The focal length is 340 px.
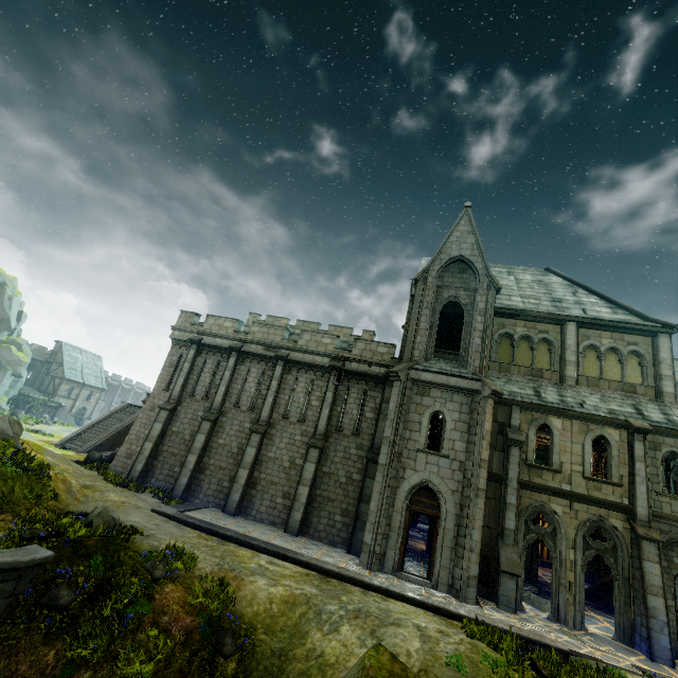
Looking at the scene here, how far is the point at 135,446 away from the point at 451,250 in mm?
21852

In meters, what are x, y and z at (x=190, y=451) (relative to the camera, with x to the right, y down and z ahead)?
(-8.36, 6.34, 19.05)

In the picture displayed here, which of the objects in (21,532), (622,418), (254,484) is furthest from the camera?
(254,484)

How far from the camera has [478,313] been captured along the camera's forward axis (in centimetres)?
1741

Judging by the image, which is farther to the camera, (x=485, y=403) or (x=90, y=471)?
(x=90, y=471)

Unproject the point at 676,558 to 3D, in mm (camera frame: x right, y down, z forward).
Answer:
(13444, 8759, 13508)

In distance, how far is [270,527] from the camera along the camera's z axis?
666 inches

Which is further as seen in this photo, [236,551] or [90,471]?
[90,471]

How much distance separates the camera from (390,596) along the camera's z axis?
39.1 feet

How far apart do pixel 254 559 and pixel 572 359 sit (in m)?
17.7

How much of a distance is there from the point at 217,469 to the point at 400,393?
1113 cm

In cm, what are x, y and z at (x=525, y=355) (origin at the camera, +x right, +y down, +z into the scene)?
(1796, 158, 3256)

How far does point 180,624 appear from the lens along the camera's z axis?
870 centimetres

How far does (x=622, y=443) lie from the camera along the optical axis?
49.3 ft

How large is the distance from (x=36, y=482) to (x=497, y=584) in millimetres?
17672

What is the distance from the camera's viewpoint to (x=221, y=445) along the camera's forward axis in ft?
63.9

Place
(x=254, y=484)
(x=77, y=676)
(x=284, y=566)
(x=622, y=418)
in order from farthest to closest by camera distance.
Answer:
(x=254, y=484) > (x=622, y=418) > (x=284, y=566) > (x=77, y=676)

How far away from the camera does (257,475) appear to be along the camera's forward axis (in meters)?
18.5

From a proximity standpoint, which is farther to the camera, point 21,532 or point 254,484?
point 254,484

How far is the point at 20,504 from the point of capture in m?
10.6

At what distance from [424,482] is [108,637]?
1161cm

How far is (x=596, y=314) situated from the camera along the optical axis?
1902 centimetres

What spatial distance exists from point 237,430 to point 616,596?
18.6 metres
